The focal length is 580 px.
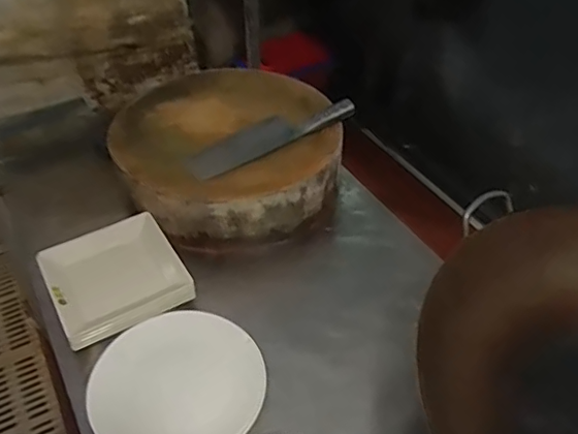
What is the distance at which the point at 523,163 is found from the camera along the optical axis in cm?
197.3

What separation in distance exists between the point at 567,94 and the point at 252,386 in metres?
1.532

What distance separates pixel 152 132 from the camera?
1.054 meters

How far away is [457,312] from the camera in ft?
2.355

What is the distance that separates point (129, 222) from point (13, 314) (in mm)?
1338

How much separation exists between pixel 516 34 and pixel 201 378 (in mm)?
1516

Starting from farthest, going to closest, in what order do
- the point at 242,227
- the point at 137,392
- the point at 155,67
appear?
1. the point at 155,67
2. the point at 242,227
3. the point at 137,392

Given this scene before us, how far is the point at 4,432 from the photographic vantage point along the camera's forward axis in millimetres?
1702

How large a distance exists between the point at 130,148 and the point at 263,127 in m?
0.242

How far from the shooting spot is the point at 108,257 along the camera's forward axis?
932 mm

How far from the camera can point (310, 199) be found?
97.7 cm

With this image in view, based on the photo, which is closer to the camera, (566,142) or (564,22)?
(564,22)

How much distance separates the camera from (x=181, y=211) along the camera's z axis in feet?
3.136

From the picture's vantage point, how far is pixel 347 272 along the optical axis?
2.983 ft

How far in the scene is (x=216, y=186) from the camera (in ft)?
3.165

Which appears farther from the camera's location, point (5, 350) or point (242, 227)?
point (5, 350)

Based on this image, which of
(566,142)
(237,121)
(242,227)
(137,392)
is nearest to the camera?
(137,392)

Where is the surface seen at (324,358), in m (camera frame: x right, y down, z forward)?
(0.049, 0.195, 0.795)

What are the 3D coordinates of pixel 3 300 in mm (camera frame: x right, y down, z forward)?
(-1028, 299, 2074)

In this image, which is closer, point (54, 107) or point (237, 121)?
point (237, 121)

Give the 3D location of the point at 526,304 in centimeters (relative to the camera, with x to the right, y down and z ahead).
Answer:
(31.7, 11.6, 76.6)

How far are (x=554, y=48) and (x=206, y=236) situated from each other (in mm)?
1345

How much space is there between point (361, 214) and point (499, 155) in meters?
1.155
